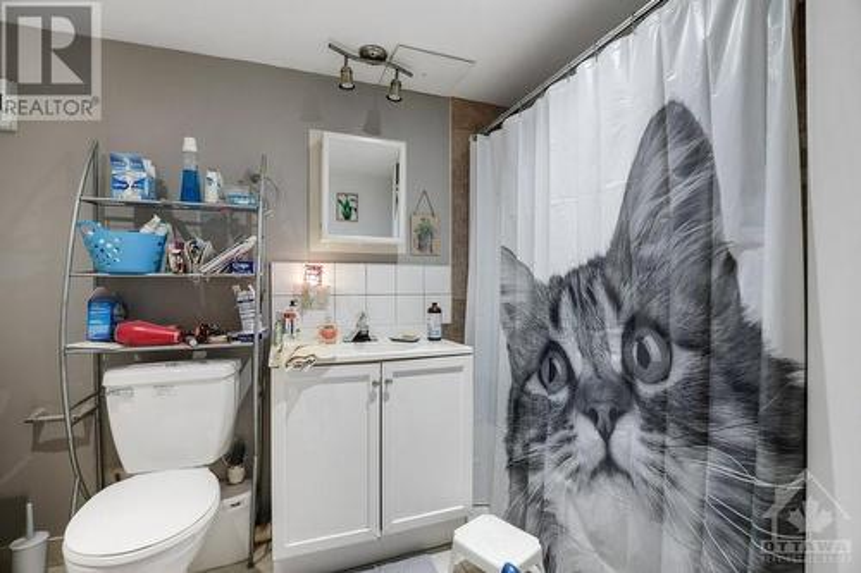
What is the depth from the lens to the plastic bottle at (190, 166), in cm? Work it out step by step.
Edges: (190, 136), (190, 203)
Real size parallel to the image plane ≈ 27.9 cm
Apparent size = 203 - 136 = 67 px
Focal length ≈ 380 px
Depth = focal length * real size / apparent size = 380 * 27.9 / 67 = 158.2 cm
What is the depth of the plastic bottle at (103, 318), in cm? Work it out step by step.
Edges: (102, 287), (102, 342)
Real size parallel to the image plane ≈ 21.7 cm
Apparent size = 342 - 287 = 55 px
Depth = focal length * real size / apparent size = 380 * 21.7 / 55 = 149.9 cm
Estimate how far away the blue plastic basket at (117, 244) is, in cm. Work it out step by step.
Edges: (80, 235), (165, 251)
Real size parallel to the image plane ≈ 32.7 cm
Apparent size = sqrt((165 - 80)^2 + (251 - 235)^2) = 86 px
Depth = focal length * real size / apparent size = 380 * 32.7 / 86 = 144.5 cm
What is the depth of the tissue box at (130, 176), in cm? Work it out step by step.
Edges: (132, 153), (132, 200)
Real size parallel to the image plane ≈ 18.7 cm
Apparent size = 200 - 153 = 47 px
Depth = focal length * real size / apparent size = 380 * 18.7 / 47 = 151.2 cm
